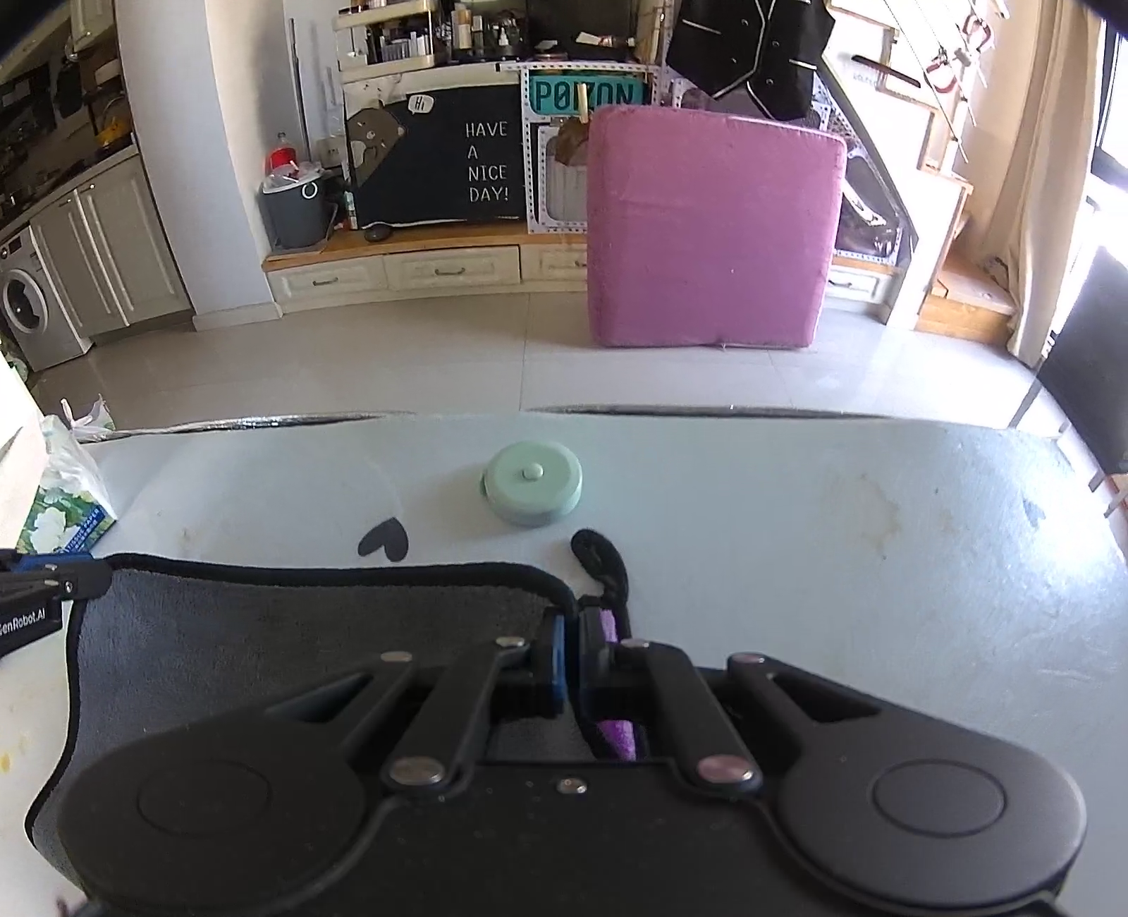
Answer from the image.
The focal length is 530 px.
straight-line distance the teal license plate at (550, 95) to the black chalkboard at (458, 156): 37.4 centimetres.
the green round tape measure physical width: 5.1 centimetres.
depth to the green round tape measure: 26.4 centimetres.
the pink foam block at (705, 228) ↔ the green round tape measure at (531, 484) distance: 134.1 centimetres.
